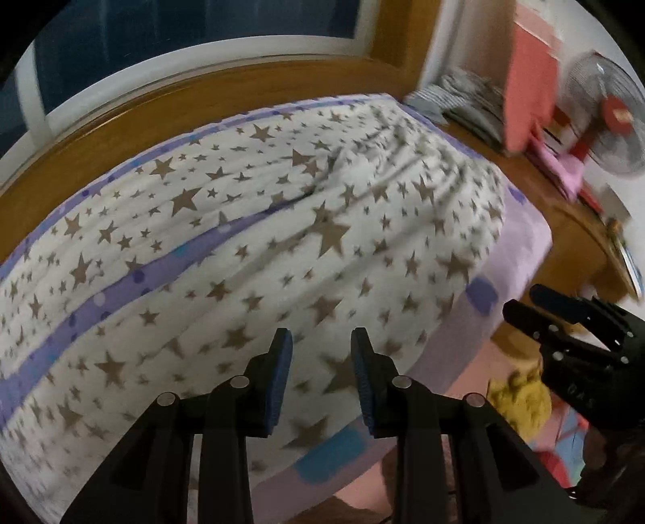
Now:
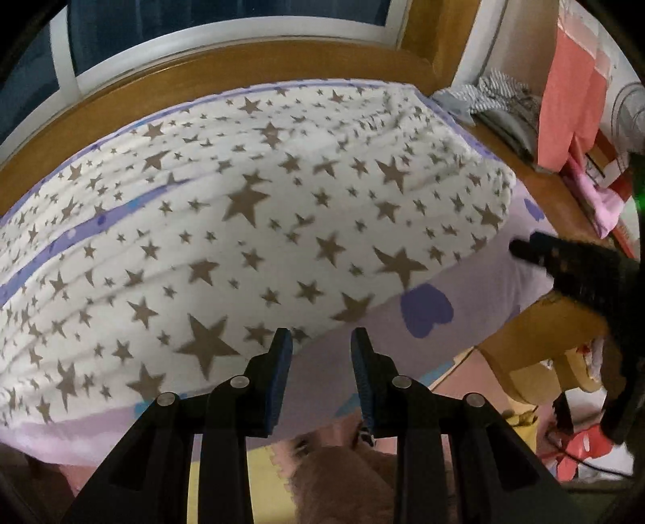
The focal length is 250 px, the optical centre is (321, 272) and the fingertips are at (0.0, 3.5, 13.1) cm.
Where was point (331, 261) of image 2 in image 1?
[415, 275]
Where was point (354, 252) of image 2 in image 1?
[427, 264]
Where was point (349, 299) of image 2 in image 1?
[440, 301]
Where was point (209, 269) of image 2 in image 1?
[334, 306]
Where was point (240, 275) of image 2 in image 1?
[356, 305]
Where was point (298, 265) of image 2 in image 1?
[396, 284]
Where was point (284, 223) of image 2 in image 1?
[366, 250]
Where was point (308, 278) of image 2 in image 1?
[406, 293]
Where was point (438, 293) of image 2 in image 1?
[487, 280]
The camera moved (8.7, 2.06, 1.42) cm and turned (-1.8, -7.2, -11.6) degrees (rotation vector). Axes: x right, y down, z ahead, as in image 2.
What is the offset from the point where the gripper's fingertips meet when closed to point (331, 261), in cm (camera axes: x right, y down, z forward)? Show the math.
In image 1: (415, 275)
Lens distortion: small
Without the rotation = (415, 275) rotated by (1.8, 7.2, 11.6) degrees = (451, 290)
Shift in x = 451 - 331 = 120 px
Pixels from centre = 451 - 321 = 130 px
Depth = (focal length * move right - pixels from centre * move ahead) / shift = (250 * 8.7 - 130 * 1.42) / 120 = (2175 - 184.6) / 120 = 1990.4 / 120 = 16.6 cm
Right of the camera = (x - centre x) * depth / focal length = (331 - 321) * 16.6 / 250 = 0.7 cm
Down from the camera = (y - centre y) * depth / focal length = (261 - 272) * 16.6 / 250 = -0.7 cm
Offset = (right, down, depth) - fingertips = (0.7, -0.7, 16.6) - (0.0, 3.5, 13.1) = (0.7, -4.2, 3.5) cm
Is that point where the fingertips would close? no
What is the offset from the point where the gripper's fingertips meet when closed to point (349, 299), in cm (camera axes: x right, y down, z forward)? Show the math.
In image 1: (440, 301)
Lens distortion: too large to triangulate
Estimated depth ~ 14.9 cm
Right of the camera = (x - centre x) * depth / focal length = (349 - 321) * 14.9 / 250 = 1.7 cm
Down from the camera = (y - centre y) * depth / focal length = (299 - 272) * 14.9 / 250 = 1.6 cm
Offset = (right, down, depth) - fingertips = (1.7, 1.6, 14.9) - (0.0, 3.5, 13.1) = (1.7, -1.9, 1.8) cm
Is that point where the fingertips would close? no
